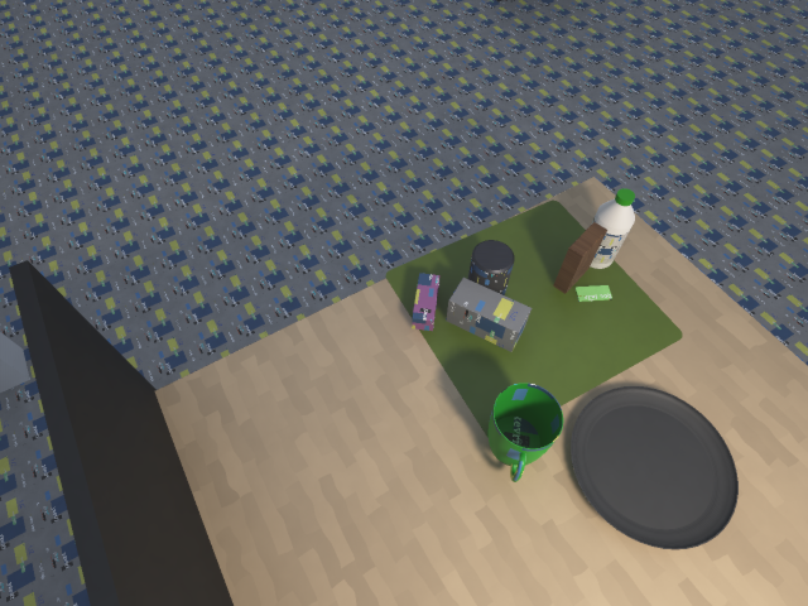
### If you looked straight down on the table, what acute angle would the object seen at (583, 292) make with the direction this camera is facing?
87°.

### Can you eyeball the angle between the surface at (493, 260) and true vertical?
90°.

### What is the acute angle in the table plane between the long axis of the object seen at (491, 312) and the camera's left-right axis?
30°.

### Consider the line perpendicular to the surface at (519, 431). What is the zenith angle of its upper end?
0°.

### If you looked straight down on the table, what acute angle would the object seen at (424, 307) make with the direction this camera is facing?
9°.

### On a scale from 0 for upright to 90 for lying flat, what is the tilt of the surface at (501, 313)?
90°.

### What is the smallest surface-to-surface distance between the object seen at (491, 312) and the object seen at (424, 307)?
0.9 inches.

